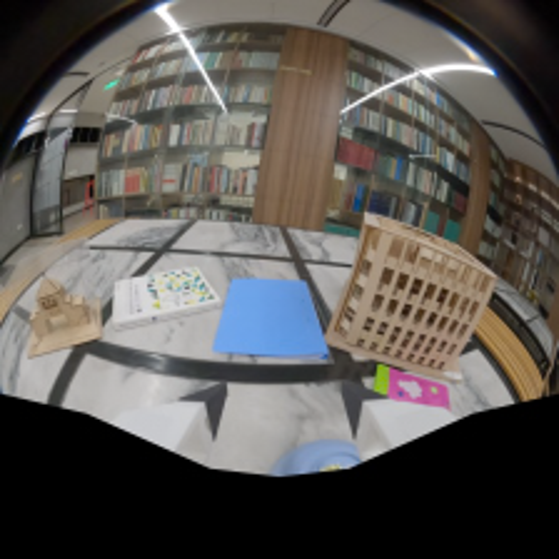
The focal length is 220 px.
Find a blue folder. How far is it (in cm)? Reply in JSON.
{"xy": [258, 318], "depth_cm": 52.0}
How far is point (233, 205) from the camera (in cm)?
211.6
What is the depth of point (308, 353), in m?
0.432
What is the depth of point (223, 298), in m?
0.581
